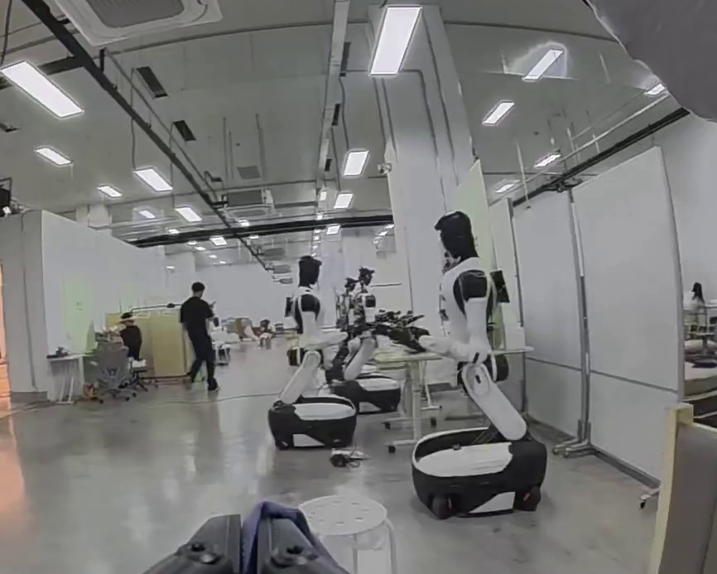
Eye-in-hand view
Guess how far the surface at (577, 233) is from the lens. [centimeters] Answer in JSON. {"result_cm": 316}
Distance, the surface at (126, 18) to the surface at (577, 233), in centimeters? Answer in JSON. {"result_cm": 349}
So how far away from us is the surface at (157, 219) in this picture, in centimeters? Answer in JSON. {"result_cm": 819}
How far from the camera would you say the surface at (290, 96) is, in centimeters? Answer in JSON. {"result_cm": 802}
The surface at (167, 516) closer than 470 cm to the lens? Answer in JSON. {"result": true}
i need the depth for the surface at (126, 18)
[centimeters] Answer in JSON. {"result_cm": 274}
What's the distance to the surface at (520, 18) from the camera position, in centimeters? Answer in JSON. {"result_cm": 643}
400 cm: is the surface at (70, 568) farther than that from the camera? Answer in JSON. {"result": false}
